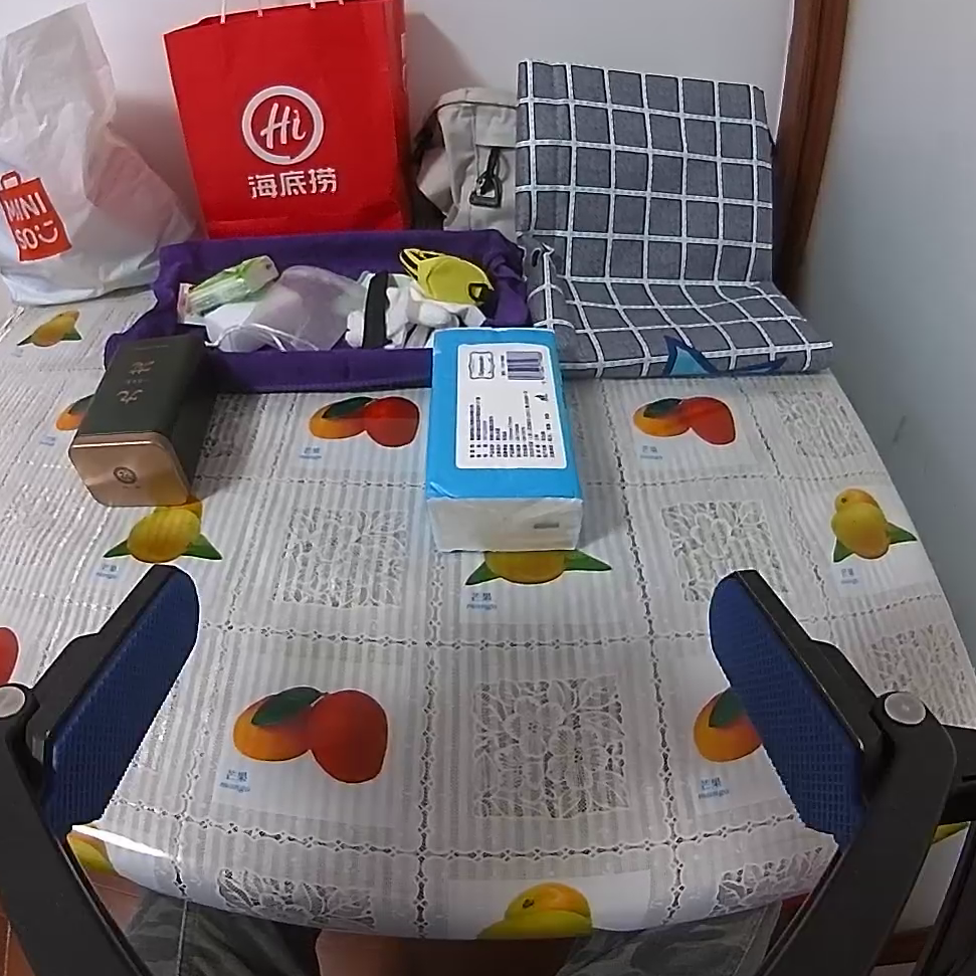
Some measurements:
The real-world distance between the purple tray at pixel column 350, row 254 and the checked grey cushion at pixel column 640, row 177 is approximately 12.0 inches.
Depth-wise, of the purple tray at pixel column 350, row 254 and the blue tissue pack at pixel column 501, row 454, the nearer is the blue tissue pack.
The blue tissue pack at pixel column 501, row 454 is approximately 3.4 inches in width.
